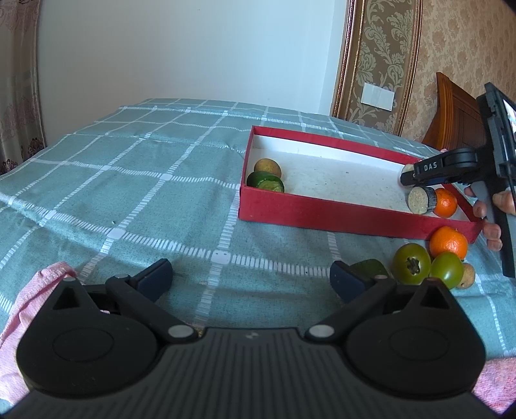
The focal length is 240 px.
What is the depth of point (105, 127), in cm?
39.1
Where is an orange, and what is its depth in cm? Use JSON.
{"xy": [447, 239], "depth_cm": 16.6}
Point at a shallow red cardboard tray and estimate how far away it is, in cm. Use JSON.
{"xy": [260, 205], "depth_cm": 19.5}
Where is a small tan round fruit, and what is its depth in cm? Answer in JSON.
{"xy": [264, 165], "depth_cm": 24.8}
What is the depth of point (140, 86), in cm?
74.8
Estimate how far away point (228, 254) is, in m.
0.17
